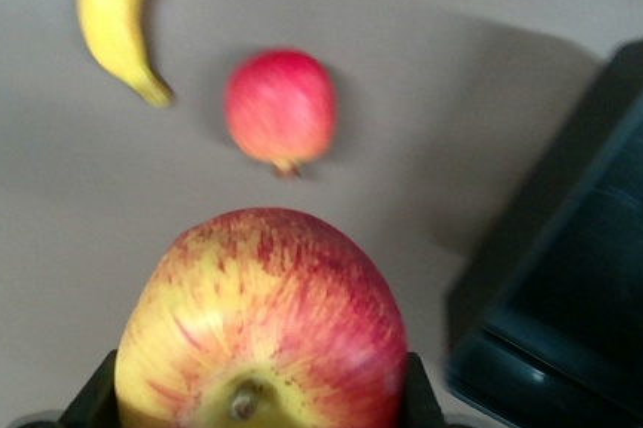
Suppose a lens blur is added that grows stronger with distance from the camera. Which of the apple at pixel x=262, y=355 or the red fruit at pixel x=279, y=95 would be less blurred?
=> The apple
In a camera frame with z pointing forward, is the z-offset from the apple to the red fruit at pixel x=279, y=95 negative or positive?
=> Positive
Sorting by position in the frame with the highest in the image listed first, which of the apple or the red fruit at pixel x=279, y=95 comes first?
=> The red fruit
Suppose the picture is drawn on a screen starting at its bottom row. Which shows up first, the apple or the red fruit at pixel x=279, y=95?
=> The apple
